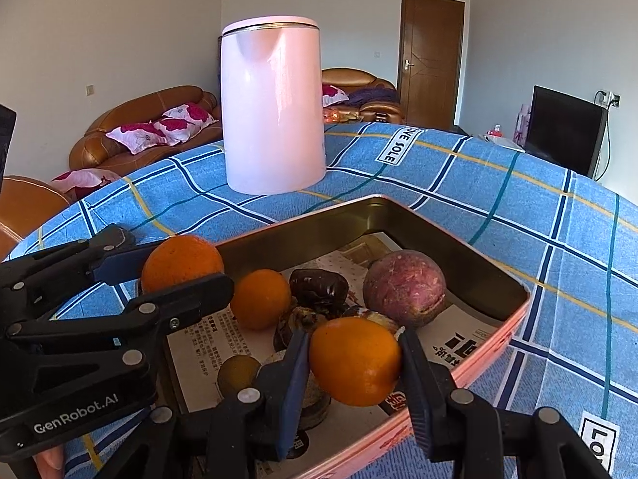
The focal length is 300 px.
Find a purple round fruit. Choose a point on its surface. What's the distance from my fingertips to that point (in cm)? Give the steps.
Where the fingertips would meet: at (354, 344), depth ≈ 12.9 cm
Purple round fruit: at (405, 288), depth ≈ 16.0 cm
Ahead = object depth - fingertip depth = 16.0 - 12.9 = 3.1 cm
Right of the fingertips ≈ 2.8 cm
Down from the fingertips ≈ -2.2 cm
Distance = √(ahead² + right² + down²) = √(3.1² + 2.8² + (-2.2)²) = 4.7 cm
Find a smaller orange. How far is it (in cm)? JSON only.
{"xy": [355, 361], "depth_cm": 9.9}
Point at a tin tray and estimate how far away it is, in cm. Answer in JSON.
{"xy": [446, 239], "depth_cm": 19.9}
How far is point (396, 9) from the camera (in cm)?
288.5
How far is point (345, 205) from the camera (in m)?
0.225
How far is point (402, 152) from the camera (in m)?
0.384
